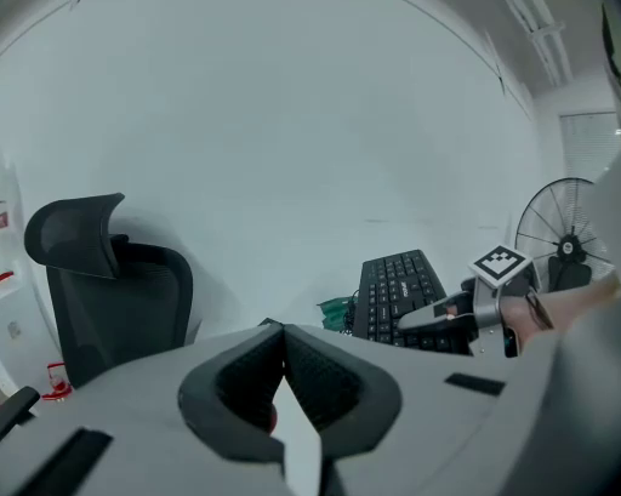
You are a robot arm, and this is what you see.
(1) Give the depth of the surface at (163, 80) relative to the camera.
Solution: 271 mm
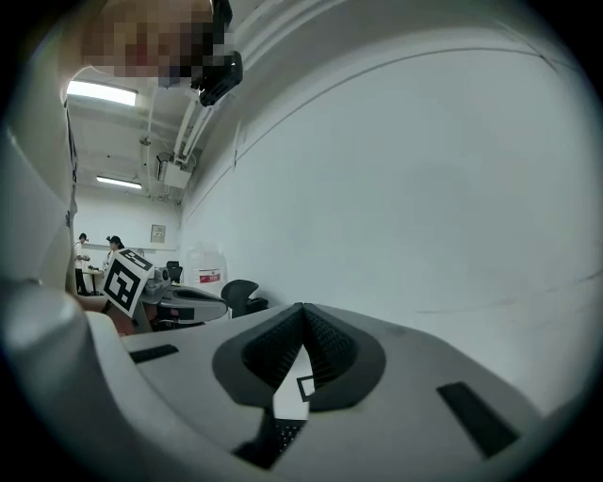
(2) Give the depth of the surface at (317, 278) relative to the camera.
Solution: 557 mm
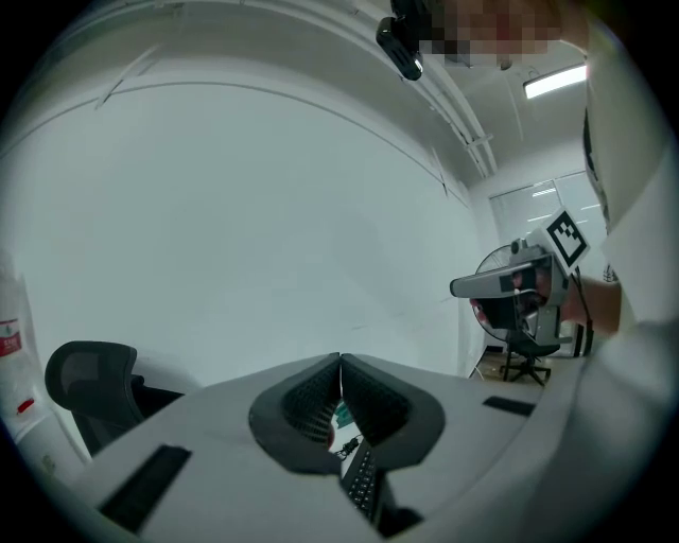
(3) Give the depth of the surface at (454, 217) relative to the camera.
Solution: 1265 mm
